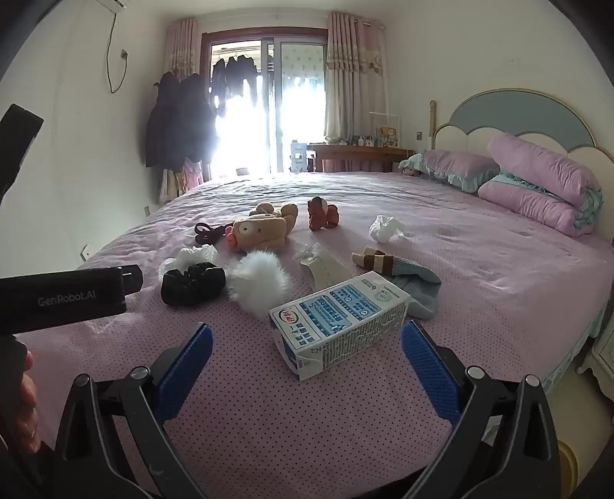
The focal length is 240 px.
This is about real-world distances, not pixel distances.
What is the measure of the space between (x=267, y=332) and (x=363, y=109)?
110.46 inches

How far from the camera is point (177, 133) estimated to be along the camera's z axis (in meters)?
1.684

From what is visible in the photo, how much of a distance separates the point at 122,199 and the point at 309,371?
1.952m

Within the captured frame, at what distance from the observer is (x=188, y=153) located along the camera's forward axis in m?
1.874

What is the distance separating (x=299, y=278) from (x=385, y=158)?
2279 millimetres

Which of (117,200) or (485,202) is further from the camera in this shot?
(117,200)

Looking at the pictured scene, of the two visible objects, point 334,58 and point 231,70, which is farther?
point 231,70

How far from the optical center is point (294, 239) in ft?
1.330

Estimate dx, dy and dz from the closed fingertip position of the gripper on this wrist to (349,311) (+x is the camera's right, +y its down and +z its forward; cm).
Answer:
(3.1, 0.5, 4.6)

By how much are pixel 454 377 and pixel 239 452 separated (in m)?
0.130

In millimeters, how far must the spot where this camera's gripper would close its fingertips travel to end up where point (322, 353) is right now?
41

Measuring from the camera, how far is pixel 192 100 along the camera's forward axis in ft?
5.543

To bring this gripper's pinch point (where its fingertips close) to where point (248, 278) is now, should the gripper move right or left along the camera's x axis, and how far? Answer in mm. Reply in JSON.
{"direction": "left", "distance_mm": 53}

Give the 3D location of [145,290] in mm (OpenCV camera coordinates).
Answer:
(-210, 43, 253)

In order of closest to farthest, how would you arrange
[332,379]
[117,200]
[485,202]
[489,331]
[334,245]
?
[332,379]
[489,331]
[334,245]
[485,202]
[117,200]

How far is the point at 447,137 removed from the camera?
60.89 inches

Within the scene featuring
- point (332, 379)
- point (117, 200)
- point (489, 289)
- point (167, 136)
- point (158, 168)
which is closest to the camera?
point (332, 379)

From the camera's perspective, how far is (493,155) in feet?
2.673

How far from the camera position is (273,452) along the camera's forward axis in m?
0.107

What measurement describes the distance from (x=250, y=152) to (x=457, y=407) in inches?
118.85

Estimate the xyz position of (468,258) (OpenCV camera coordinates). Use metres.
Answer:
(0.278, 0.002, 0.336)

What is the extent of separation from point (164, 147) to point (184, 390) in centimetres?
224.7

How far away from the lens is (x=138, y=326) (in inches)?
7.52

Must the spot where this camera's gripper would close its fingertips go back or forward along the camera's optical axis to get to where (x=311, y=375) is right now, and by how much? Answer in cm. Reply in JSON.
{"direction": "forward", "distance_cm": 3.1}

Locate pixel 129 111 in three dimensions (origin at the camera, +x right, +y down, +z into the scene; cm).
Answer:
(-145.2, -120.0, 122.9)

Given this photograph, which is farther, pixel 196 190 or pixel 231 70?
pixel 231 70

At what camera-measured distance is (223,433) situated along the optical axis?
4.54 inches
